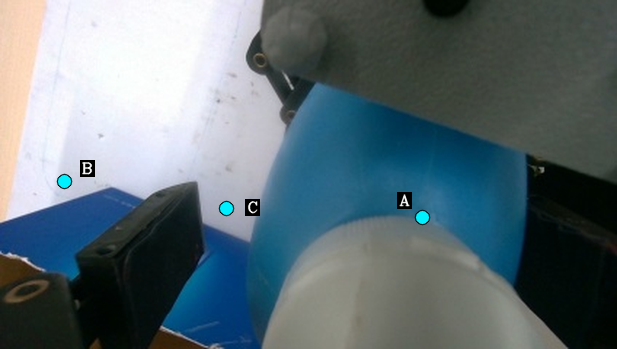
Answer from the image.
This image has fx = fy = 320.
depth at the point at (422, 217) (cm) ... 6
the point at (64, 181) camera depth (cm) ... 38
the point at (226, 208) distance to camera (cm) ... 37
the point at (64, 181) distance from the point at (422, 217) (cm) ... 45
